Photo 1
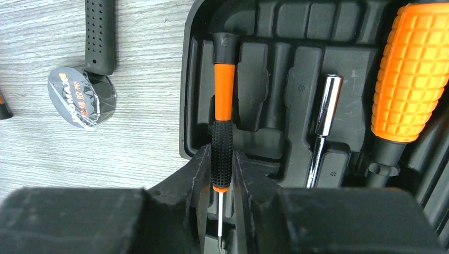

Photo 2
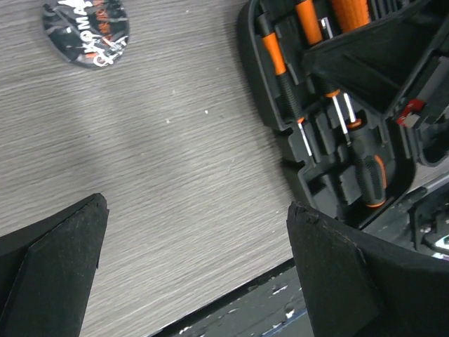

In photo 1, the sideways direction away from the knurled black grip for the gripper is right.
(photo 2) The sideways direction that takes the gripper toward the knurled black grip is right.
